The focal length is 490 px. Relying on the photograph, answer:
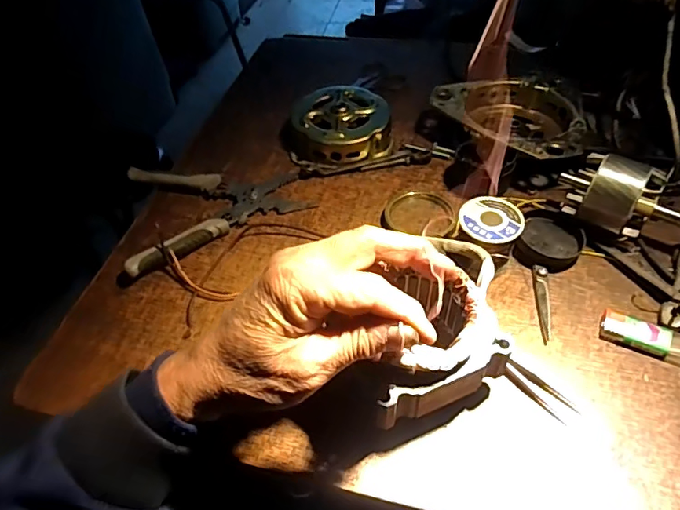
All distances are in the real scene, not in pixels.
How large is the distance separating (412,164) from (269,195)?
158mm

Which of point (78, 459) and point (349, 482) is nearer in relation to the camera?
point (78, 459)

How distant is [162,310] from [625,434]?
0.37 meters

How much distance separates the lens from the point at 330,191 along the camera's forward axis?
20.14 inches

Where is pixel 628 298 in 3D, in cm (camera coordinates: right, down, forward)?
(23.9, 3.6, 40.8)

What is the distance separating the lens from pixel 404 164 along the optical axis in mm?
533

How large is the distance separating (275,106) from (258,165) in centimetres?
11.0

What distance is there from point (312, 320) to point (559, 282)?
0.27 metres

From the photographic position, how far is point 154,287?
0.44 m

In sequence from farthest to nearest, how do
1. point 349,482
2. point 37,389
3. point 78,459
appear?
1. point 37,389
2. point 349,482
3. point 78,459

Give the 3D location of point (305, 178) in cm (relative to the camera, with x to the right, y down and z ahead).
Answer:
(-3.7, -8.1, 52.2)

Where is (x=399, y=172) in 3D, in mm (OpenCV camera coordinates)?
(64, -89, 527)

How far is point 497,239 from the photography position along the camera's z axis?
39.5 centimetres

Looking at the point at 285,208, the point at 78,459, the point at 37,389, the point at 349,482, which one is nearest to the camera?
the point at 78,459

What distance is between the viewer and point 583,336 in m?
0.39

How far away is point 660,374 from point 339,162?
345 millimetres

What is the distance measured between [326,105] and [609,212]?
0.31 m

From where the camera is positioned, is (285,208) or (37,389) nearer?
(37,389)

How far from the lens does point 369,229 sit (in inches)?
10.88

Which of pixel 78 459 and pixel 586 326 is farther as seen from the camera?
pixel 586 326

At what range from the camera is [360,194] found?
0.51 metres

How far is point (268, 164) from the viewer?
0.54 m

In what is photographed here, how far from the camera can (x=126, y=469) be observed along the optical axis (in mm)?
267
